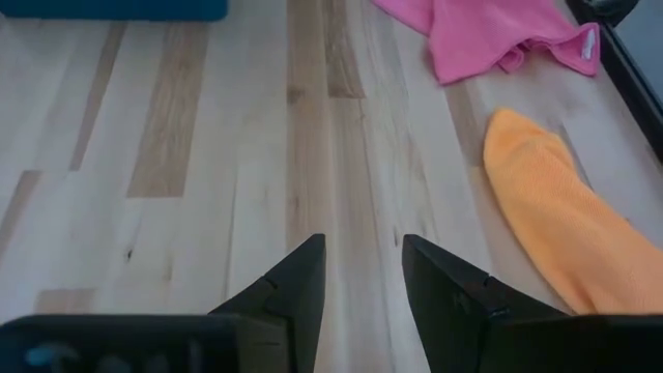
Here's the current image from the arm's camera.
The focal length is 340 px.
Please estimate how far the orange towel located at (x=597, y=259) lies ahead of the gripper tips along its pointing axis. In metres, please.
Approximately 0.128 m.

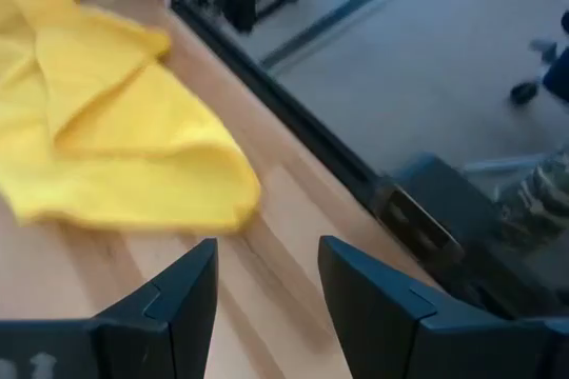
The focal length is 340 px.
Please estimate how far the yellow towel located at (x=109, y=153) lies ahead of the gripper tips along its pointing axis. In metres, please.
Approximately 0.174 m.

